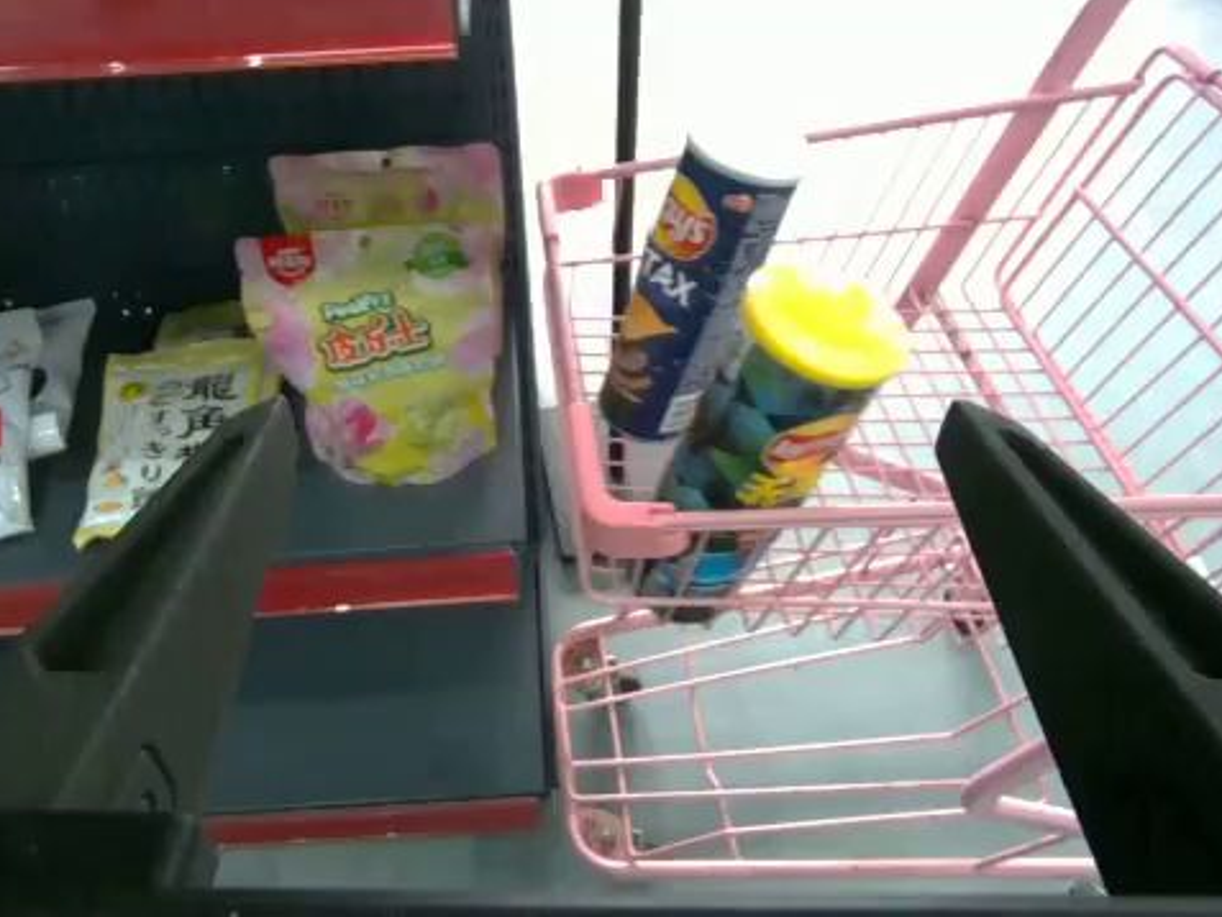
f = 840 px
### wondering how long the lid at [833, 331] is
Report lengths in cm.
Around 6.5 cm

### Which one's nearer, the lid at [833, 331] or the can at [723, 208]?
The lid

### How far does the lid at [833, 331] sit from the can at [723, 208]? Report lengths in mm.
Around 133 mm

